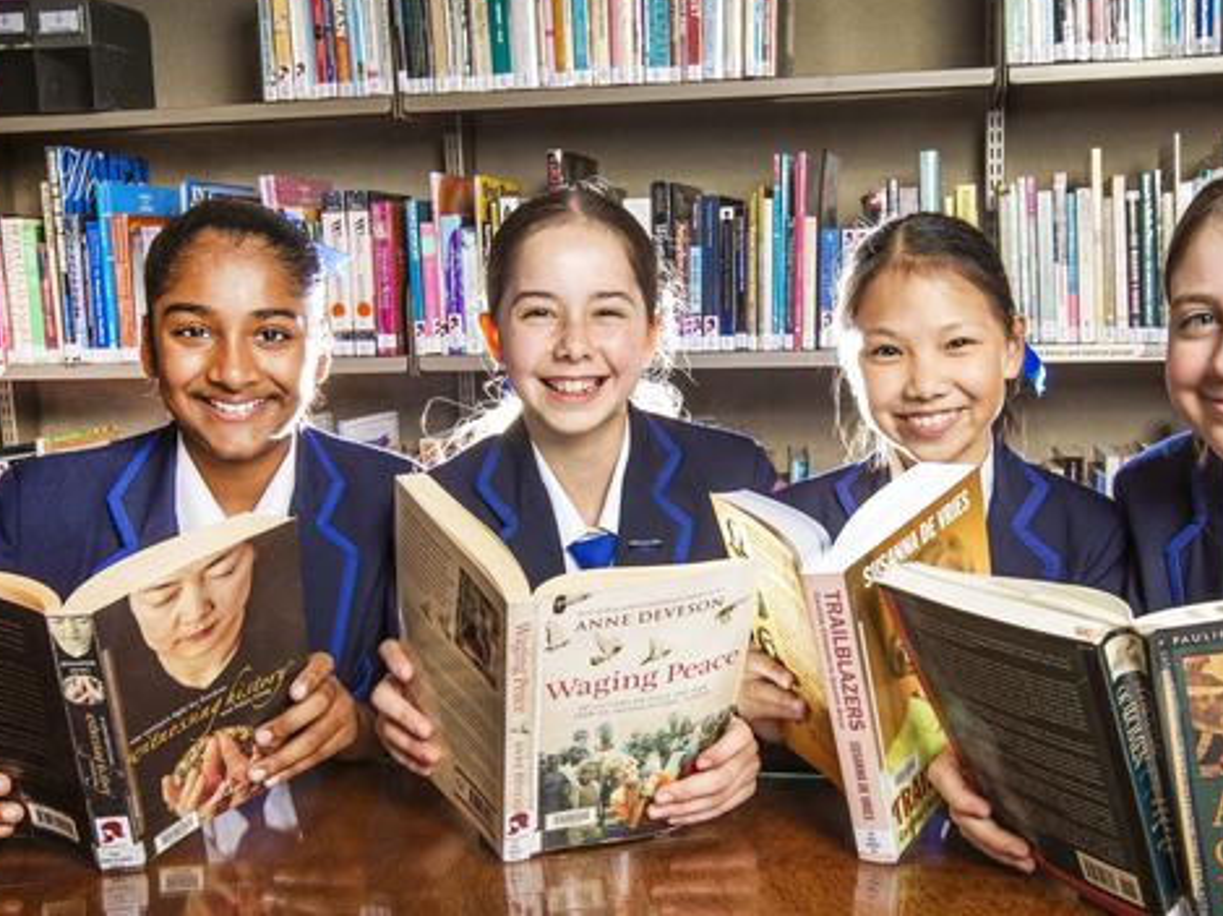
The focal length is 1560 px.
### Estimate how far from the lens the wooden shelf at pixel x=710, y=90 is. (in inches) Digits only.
72.2

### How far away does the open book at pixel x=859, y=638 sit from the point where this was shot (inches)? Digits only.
34.2

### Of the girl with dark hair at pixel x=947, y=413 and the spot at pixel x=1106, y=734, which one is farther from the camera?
girl with dark hair at pixel x=947, y=413

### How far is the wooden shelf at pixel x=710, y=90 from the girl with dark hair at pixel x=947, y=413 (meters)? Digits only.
0.680

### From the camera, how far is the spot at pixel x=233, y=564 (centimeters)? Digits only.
94.1

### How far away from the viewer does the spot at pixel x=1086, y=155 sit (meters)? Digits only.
2.020

